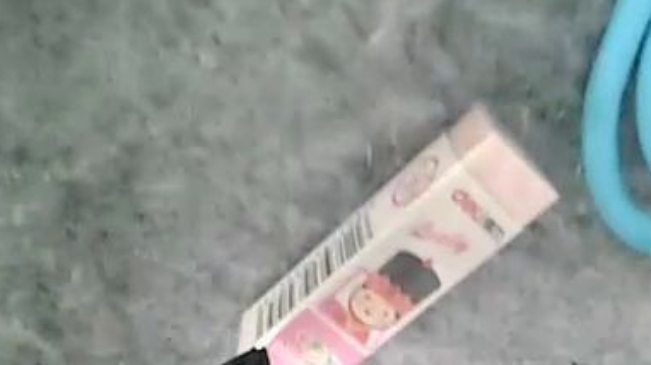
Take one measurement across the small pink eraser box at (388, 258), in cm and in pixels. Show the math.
Physical span ≈ 2.1 cm
Edge pixels: (353, 217), (428, 305)
Span in the image = √((428 - 353)² + (305 - 217)²) = 116 px
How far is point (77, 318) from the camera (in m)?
0.148
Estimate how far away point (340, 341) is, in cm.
13.1
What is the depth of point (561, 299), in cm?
14.4
